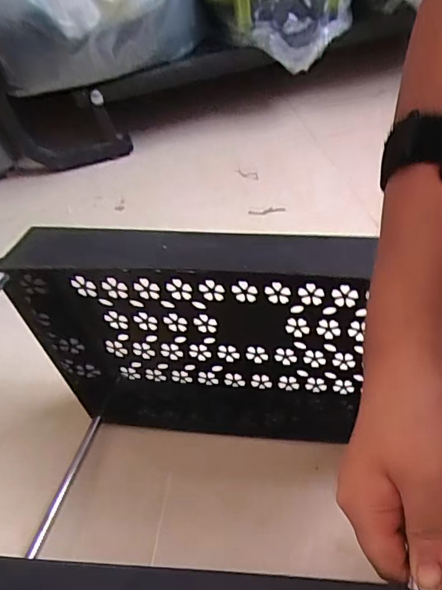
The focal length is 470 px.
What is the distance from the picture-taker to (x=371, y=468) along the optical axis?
0.19m

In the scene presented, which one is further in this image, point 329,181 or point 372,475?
point 329,181

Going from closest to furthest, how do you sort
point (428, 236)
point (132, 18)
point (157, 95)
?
point (428, 236), point (132, 18), point (157, 95)

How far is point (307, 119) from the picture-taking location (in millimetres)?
1002

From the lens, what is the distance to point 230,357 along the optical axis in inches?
21.94

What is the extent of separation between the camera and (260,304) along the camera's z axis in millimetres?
495

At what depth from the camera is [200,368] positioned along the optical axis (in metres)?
0.58

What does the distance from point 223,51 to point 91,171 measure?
327mm

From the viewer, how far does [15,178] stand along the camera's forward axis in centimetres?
104.8

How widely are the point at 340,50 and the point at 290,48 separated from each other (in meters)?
0.17

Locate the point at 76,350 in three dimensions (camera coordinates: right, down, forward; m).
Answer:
(-0.167, 0.080, 0.620)

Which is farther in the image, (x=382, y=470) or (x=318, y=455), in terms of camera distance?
(x=318, y=455)

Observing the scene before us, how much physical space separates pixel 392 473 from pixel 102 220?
0.81m

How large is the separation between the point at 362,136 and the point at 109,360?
0.69 metres

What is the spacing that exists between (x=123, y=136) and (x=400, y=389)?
930mm

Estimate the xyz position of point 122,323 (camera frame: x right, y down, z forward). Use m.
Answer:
(-0.102, 0.043, 0.566)

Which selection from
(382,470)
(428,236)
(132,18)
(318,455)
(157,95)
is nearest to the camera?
(382,470)

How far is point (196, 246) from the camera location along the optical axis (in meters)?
0.45

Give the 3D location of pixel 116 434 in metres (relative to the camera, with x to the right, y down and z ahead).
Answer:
(-0.117, 0.172, 0.562)

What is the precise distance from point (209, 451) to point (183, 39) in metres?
0.75

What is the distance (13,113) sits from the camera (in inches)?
38.71

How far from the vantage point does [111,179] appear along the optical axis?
1.00 meters

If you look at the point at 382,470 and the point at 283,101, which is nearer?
the point at 382,470
